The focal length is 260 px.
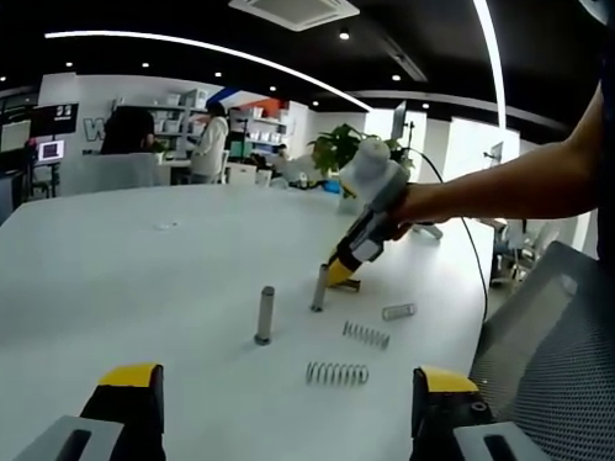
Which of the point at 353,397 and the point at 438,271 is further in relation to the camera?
the point at 438,271

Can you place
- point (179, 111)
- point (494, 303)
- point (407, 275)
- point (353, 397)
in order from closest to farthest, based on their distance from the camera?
point (353, 397)
point (407, 275)
point (494, 303)
point (179, 111)

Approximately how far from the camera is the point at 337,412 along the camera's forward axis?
0.530 ft

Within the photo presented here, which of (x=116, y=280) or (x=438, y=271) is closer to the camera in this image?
(x=116, y=280)

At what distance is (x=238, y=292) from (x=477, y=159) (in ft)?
17.511

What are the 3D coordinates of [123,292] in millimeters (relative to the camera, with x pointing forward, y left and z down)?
(258, 227, 74)

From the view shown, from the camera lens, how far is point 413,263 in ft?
1.703

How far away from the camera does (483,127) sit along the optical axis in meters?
4.009

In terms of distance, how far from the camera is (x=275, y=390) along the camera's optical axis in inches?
6.96

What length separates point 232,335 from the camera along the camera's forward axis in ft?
0.764

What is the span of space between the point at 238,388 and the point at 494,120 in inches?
226.88

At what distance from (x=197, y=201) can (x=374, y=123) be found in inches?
232.44

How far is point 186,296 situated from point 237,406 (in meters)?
0.168

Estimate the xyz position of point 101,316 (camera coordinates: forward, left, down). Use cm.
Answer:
(20.5, 22.2, 8.9)

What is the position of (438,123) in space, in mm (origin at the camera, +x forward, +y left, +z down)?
(4728, -2788, -2300)

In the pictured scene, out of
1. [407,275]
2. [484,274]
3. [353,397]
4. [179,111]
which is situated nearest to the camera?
[353,397]

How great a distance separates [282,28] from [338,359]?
4.454 m

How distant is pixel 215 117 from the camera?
2435 mm

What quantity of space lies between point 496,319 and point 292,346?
30.2 cm

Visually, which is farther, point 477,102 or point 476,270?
point 477,102

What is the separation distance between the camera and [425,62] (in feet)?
11.257

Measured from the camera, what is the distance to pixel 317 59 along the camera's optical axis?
4.263m

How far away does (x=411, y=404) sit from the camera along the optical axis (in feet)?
0.556
